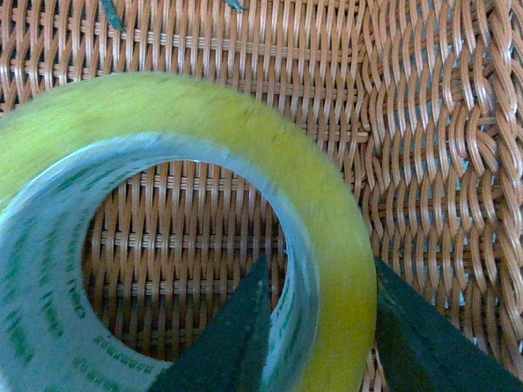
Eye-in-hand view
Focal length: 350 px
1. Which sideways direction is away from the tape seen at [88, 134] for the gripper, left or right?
right
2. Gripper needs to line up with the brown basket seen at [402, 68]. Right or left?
right
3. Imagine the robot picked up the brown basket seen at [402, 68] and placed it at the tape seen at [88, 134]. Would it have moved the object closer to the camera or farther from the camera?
closer
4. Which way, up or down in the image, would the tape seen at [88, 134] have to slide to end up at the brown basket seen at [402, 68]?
up
